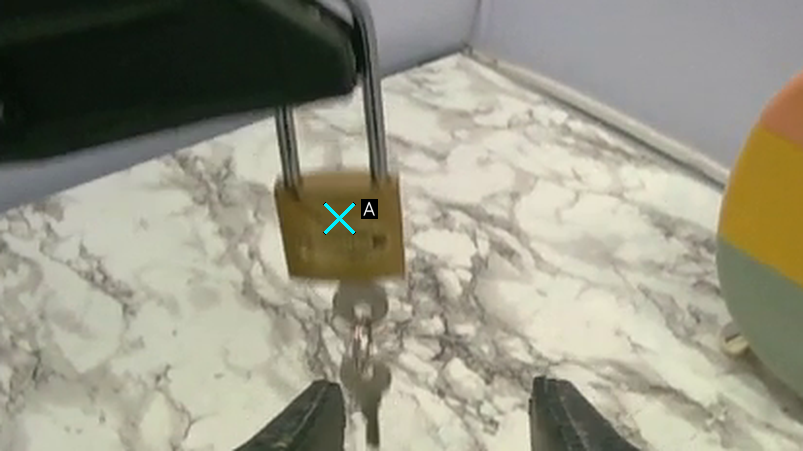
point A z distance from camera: 18.7 centimetres
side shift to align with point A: Left 2.5 centimetres
